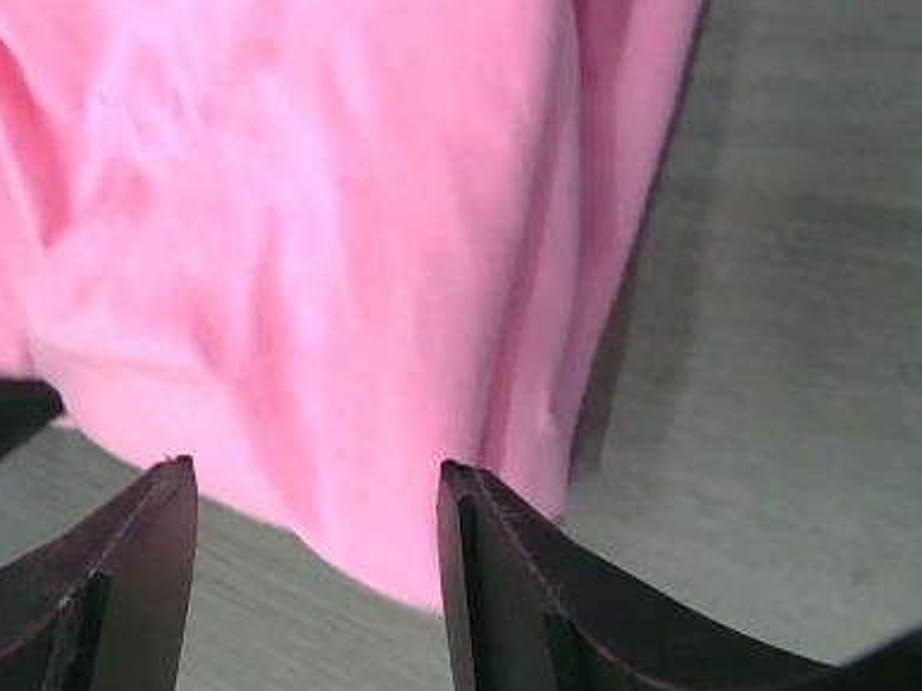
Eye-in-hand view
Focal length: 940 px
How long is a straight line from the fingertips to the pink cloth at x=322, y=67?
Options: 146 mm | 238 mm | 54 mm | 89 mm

89 mm

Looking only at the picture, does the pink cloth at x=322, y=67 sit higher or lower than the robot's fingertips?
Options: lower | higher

higher

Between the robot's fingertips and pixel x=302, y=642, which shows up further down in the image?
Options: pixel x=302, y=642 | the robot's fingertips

pixel x=302, y=642

